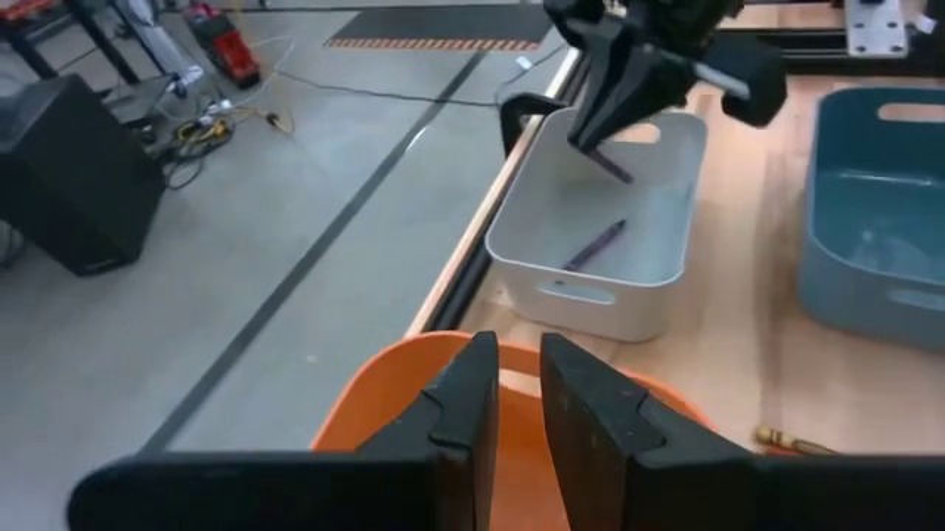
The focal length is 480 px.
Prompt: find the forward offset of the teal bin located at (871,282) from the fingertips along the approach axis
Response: 170 mm.

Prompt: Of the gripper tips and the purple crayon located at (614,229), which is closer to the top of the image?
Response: The purple crayon located at (614,229).

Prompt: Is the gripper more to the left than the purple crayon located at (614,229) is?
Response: Yep.

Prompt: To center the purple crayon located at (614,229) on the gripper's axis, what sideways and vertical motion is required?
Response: Right: 114 mm, down: 58 mm.

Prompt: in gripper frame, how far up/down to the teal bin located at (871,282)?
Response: Down: 49 mm.

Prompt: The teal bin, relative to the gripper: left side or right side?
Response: Right.

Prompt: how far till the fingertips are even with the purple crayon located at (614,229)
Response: 324 mm.

